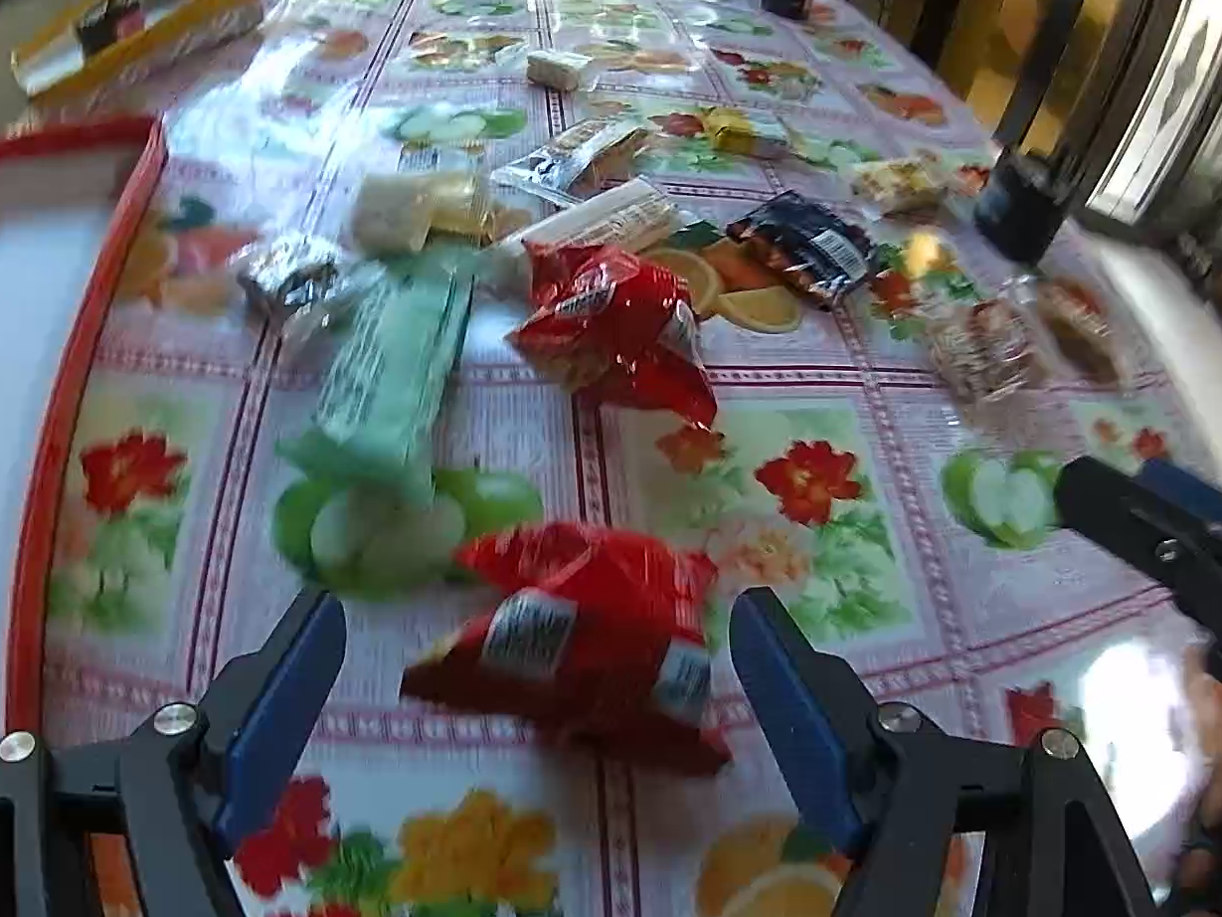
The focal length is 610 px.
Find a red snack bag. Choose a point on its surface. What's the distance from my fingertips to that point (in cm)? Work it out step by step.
Where the fingertips would meet: pixel (536, 590), depth ≈ 13.1 cm
Red snack bag: pixel (612, 329), depth ≈ 17.6 cm
Ahead = object depth − fingertip depth = 17.6 − 13.1 = 4.5 cm
Right of the fingertips ≈ 2.2 cm
Down from the fingertips ≈ -6.4 cm
Straight-line distance = √(ahead² + right² + down²) = √(4.5² + 2.2² + (-6.4)²) = 8.1 cm
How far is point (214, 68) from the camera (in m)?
0.315
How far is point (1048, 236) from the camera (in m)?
0.266
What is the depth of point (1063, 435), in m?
0.214
